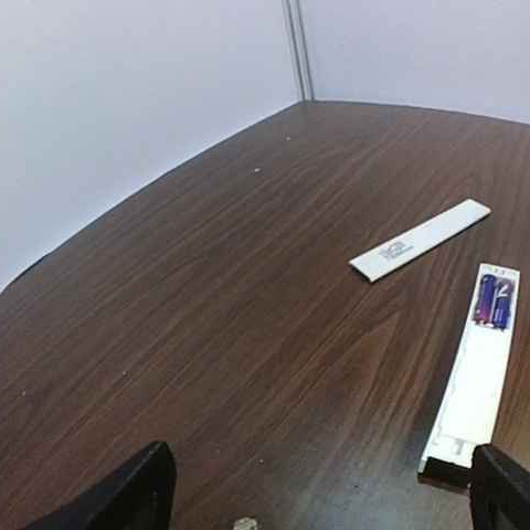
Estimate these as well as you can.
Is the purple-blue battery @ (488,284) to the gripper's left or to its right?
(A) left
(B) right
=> (B)
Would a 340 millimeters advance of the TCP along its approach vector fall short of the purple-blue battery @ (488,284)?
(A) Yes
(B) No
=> (B)
